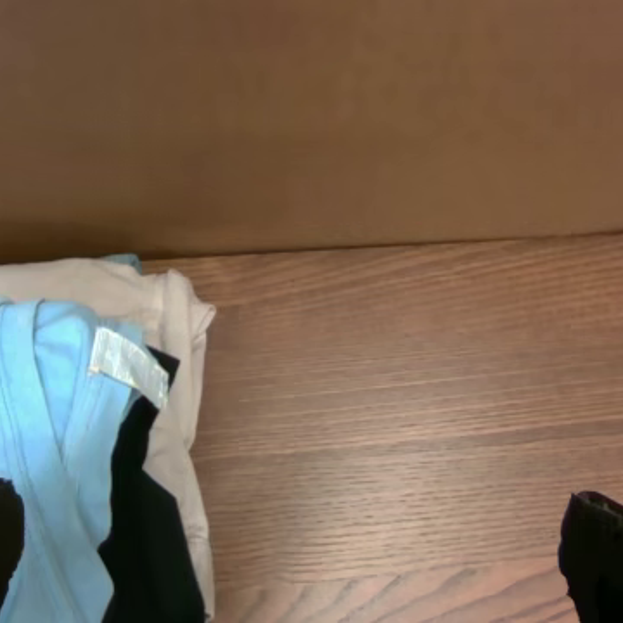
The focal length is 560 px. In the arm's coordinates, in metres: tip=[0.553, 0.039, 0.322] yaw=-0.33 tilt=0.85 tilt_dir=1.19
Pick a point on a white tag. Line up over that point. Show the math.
White tag: at (123, 360)
Where the gripper would land: (263, 537)
Gap right in the image ≈ -0.074 m
Gap up in the image ≈ 0.078 m
Image right, in the arm's axes = (cos(yaw), sin(yaw)) = (cos(-0.33), sin(-0.33)) = (0.946, -0.324)
Image up, in the arm's axes = (-sin(yaw), cos(yaw)) = (0.324, 0.946)
Move = gap right × image right + gap up × image up = -0.074 × (0.946, -0.324) + 0.078 × (0.324, 0.946) = (-0.045, 0.098) m
Goal = tip + move = (0.553, 0.039) + (-0.045, 0.098) = (0.508, 0.137) m
Length of the move = √((-0.045)² + 0.098²) = 0.108 m
Lined up before moving (within 0.02 m)? 0.108 ≥ 0.02, so no
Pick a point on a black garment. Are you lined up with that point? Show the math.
Black garment: at (146, 552)
Where the gripper would land: (263, 537)
Gap right in the image ≈ -0.061 m
Gap up in the image ≈ -0.010 m
Image right, in the arm's axes = (cos(yaw), sin(yaw)) = (cos(-0.33), sin(-0.33)) = (0.946, -0.324)
Image up, in the arm's axes = (-sin(yaw), cos(yaw)) = (0.324, 0.946)
Move = gap right × image right + gap up × image up = -0.061 × (0.946, -0.324) + (-0.010) × (0.324, 0.946) = (-0.061, 0.010) m
Goal = tip + move = (0.553, 0.039) + (-0.061, 0.010) = (0.492, 0.049) m
Length of the move = √((-0.061)² + 0.010²) = 0.062 m
Lined up (within 0.02 m)? 0.062 ≥ 0.02, so no
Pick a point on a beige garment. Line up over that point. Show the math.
Beige garment: at (149, 300)
Where the gripper would land: (263, 537)
Gap right in the image ≈ -0.084 m
Gap up in the image ≈ 0.149 m
Image right, in the arm's axes = (cos(yaw), sin(yaw)) = (cos(-0.33), sin(-0.33)) = (0.946, -0.324)
Image up, in the arm's axes = (-sin(yaw), cos(yaw)) = (0.324, 0.946)
Move = gap right × image right + gap up × image up = -0.084 × (0.946, -0.324) + 0.149 × (0.324, 0.946) = (-0.031, 0.168) m
Goal = tip + move = (0.553, 0.039) + (-0.031, 0.168) = (0.522, 0.207) m
Length of the move = √((-0.031)² + 0.168²) = 0.171 m
Lined up before moving (within 0.02 m)? 0.171 ≥ 0.02, so no
